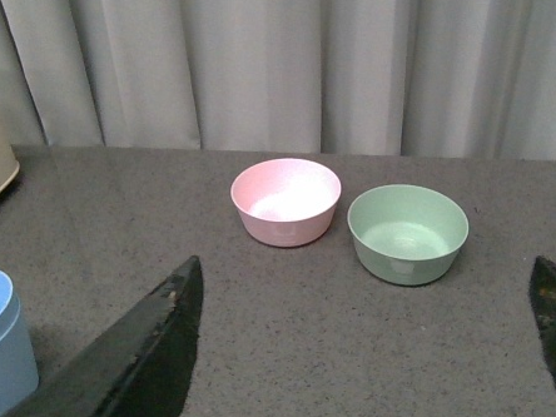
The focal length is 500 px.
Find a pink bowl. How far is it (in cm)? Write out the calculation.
Location: (286, 195)
Endpoints: (233, 202), (336, 202)
Size in the image = 336 - 233 = 103 px
True size ≈ 11.3 cm
Distance from the camera = focal length × true size / size in the image = 500 × 11.3 / 103 = 54.9 cm
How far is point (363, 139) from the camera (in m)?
0.705
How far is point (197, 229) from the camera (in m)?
0.557
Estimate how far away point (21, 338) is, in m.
0.356
